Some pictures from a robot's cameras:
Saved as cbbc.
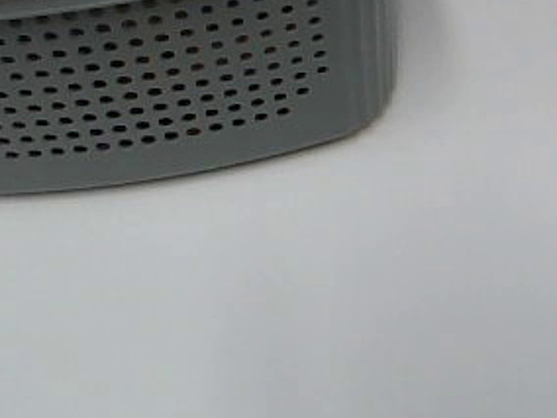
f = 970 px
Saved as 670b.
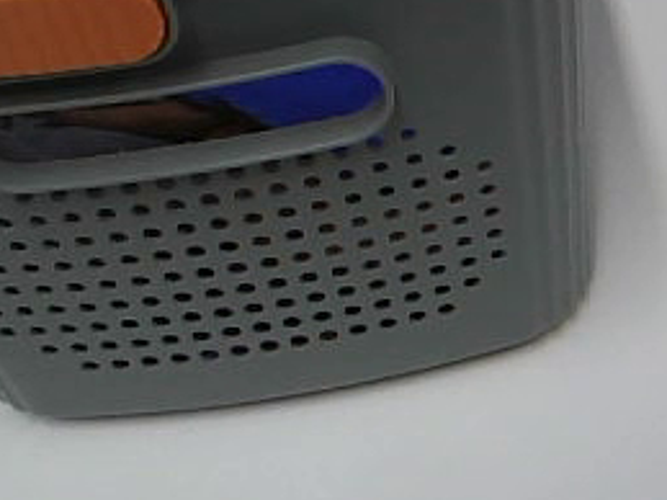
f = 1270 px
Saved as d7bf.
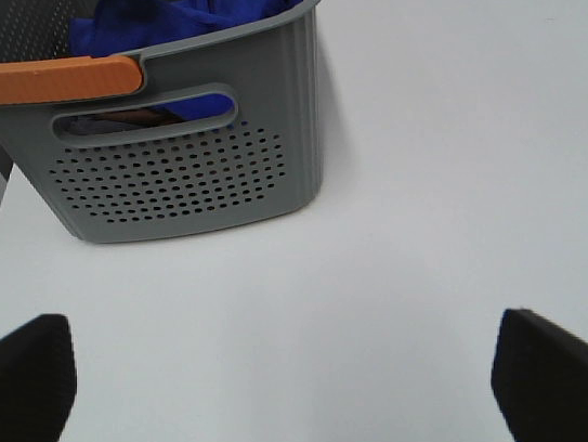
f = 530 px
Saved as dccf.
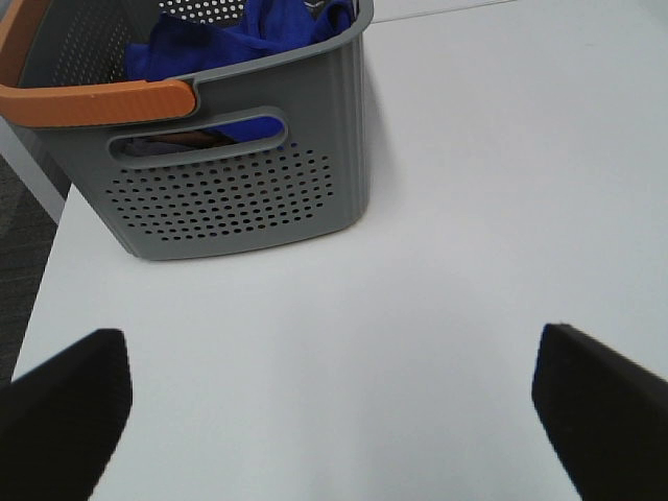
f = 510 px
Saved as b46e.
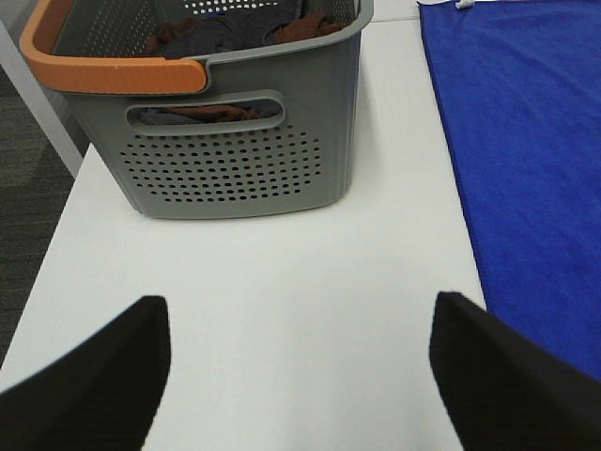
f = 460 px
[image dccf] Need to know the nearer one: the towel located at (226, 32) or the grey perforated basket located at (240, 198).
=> the grey perforated basket
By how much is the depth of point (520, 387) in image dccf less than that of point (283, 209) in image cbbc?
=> 86 millimeters
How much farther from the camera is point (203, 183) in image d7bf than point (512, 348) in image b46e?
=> 317 millimeters
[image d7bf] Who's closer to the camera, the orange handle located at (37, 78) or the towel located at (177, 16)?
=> the orange handle
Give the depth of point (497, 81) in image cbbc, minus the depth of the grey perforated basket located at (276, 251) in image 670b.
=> 71 millimeters
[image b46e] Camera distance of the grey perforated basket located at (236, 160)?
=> ~393 millimeters
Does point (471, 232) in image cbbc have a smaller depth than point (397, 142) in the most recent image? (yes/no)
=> yes
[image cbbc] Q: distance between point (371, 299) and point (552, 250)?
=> ~81 millimeters
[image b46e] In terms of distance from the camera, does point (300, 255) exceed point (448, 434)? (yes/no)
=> yes
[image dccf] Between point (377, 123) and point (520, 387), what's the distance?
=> ~310 millimeters
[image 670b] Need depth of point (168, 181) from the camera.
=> ~379 millimeters
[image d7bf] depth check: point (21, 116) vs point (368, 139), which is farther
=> point (368, 139)
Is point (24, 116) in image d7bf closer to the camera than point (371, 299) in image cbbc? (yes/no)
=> yes
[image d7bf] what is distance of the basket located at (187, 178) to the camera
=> ~398 millimeters
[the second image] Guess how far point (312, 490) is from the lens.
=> ~437 millimeters
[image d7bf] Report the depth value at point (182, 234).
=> ~454 millimeters
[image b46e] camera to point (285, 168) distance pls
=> ~408 millimeters
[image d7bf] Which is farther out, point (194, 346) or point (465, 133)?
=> point (465, 133)
